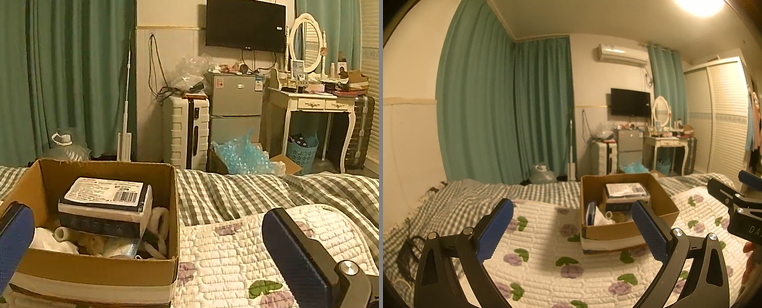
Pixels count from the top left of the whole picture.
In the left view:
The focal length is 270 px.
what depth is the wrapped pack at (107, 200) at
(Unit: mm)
Maybe 334 mm.
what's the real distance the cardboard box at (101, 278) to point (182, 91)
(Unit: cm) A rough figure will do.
approx 171 cm
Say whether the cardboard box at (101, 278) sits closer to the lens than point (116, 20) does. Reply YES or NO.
YES
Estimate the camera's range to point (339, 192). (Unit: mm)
It's 452 mm away.
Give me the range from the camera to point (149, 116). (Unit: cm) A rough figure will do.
About 218 cm from the camera.
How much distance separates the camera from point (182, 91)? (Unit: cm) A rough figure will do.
Roughly 187 cm from the viewpoint.
